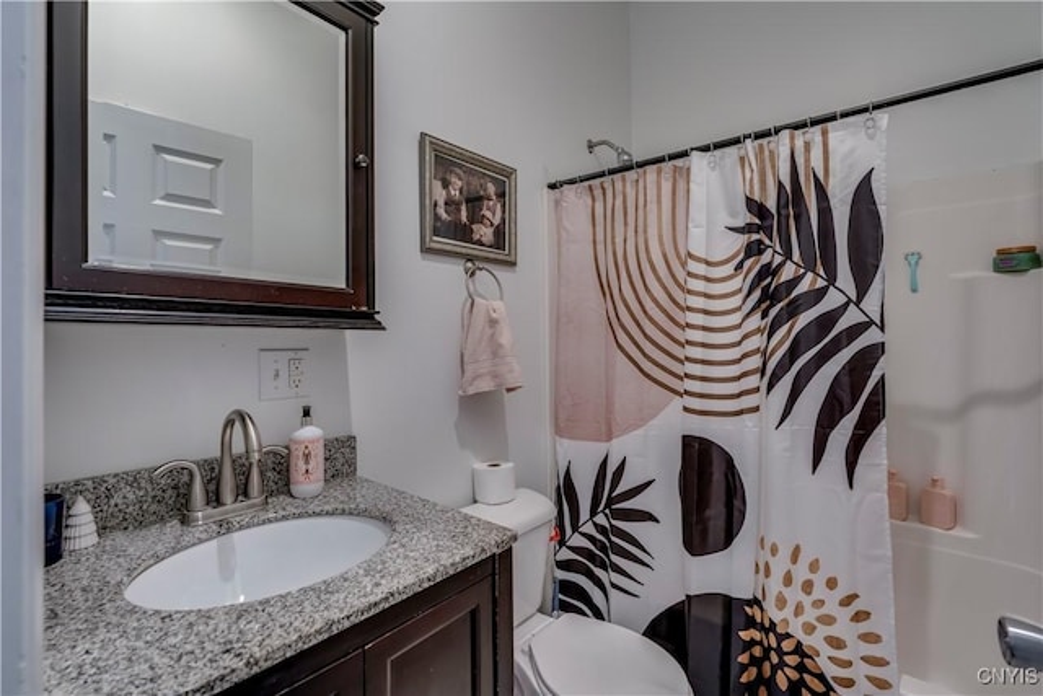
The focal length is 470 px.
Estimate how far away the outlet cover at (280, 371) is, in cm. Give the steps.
Endpoints: (283, 348), (283, 399)
Real size ≈ 11.7 cm
Size in pixels = 399 - 348 = 51 px
Distance from the camera = focal length · real size / size in pixels = 470 · 11.7 / 51 = 107.8 cm
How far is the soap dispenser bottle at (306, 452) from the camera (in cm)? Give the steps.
Endpoints: (306, 405), (306, 498)
Real size ≈ 20.3 cm
Size in pixels = 498 - 405 = 93 px
Distance from the camera = focal length · real size / size in pixels = 470 · 20.3 / 93 = 102.6 cm
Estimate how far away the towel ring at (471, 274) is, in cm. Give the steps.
Endpoints: (470, 259), (470, 298)
Real size ≈ 12.4 cm
Size in pixels = 298 - 259 = 39 px
Distance from the camera = focal length · real size / size in pixels = 470 · 12.4 / 39 = 149.4 cm
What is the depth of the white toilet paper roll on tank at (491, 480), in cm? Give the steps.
Endpoints: (472, 482), (515, 482)
Real size ≈ 13.3 cm
Size in pixels = 515 - 472 = 43 px
Distance from the camera = focal length · real size / size in pixels = 470 · 13.3 / 43 = 145.4 cm
